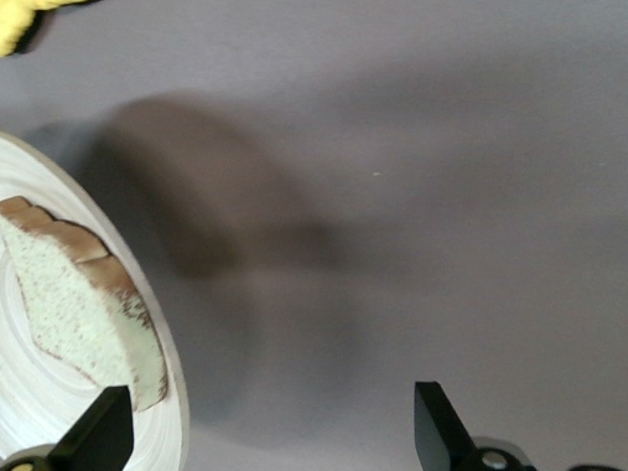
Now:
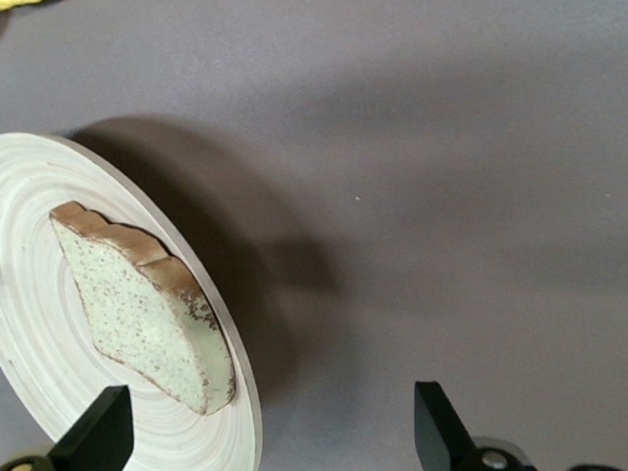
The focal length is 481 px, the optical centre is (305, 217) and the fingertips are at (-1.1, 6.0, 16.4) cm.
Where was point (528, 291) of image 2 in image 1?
[528, 268]
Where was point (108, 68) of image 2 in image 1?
[146, 60]
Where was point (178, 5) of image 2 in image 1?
[213, 1]
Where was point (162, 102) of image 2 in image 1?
[196, 90]
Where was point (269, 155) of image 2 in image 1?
[289, 140]
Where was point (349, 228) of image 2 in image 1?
[355, 213]
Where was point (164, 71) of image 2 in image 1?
[198, 62]
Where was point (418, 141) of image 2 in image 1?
[427, 125]
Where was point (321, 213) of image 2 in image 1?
[332, 196]
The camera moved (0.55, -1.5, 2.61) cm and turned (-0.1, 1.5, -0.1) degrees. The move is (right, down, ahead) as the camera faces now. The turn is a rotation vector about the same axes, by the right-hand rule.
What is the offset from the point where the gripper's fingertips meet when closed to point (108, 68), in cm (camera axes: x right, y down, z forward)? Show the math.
In image 1: (146, 60)
Lens distortion: small
Corrected for the turn = (146, 60) rotated by (0.1, -1.5, 0.1) degrees = (132, 57)
Shift in x = 132 - 108 = 24 px
Pixels from centre = 132 - 305 = -173 px
Depth = (focal length * move right - pixels from centre * move ahead) / shift = (481 * 0.55 - (-173) * 2.61) / 24 = (264.55 - (-451.53)) / 24 = 716.08 / 24 = 29.8 cm
Right of the camera = (x - centre x) * depth / focal length = (108 - 305) * 29.8 / 481 = -12.2 cm
Down from the camera = (y - centre y) * depth / focal length = (68 - 217) * 29.8 / 481 = -9.2 cm
Offset = (right, down, depth) - fingertips = (-12.2, -9.2, 29.8) - (-1.1, 6.0, 16.4) = (-11.1, -15.2, 13.4) cm
Would the fingertips close on that exact spot? no
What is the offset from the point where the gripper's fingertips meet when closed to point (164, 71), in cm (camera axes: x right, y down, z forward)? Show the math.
In image 1: (198, 62)
Lens distortion: small
Corrected for the turn = (198, 62) rotated by (0.1, -1.5, 0.1) degrees = (185, 60)
Shift in x = 185 - 164 = 21 px
Pixels from centre = 185 - 305 = -120 px
Depth = (focal length * move right - pixels from centre * move ahead) / shift = (481 * 0.55 - (-120) * 2.61) / 21 = (264.55 - (-313.2)) / 21 = 577.75 / 21 = 27.5 cm
Right of the camera = (x - centre x) * depth / focal length = (164 - 305) * 27.5 / 481 = -8.1 cm
Down from the camera = (y - centre y) * depth / focal length = (71 - 217) * 27.5 / 481 = -8.3 cm
Offset = (right, down, depth) - fingertips = (-8.1, -8.3, 27.5) - (-1.1, 6.0, 16.4) = (-7.0, -14.3, 11.1) cm
Would the fingertips close on that exact spot? no
